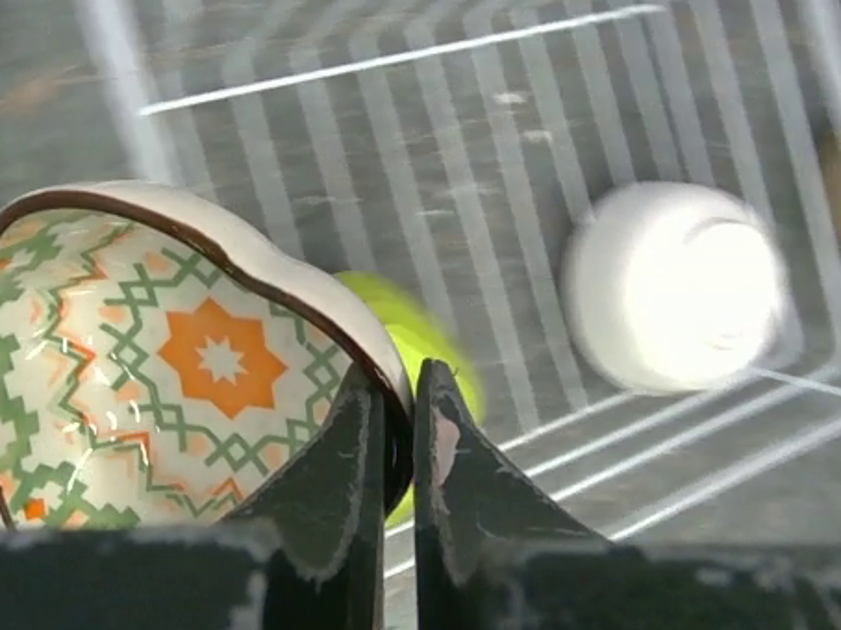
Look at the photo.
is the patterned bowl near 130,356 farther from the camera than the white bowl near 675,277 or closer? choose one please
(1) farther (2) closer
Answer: 2
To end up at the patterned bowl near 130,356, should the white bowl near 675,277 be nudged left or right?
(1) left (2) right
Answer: 1
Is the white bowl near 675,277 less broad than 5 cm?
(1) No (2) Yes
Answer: 1
